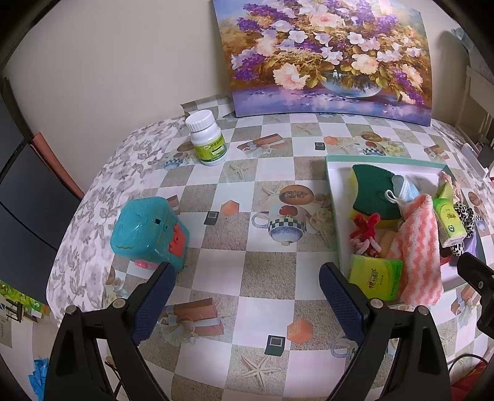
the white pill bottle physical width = 0.056 m
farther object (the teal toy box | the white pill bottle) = the white pill bottle
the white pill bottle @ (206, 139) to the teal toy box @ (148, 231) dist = 0.197 m
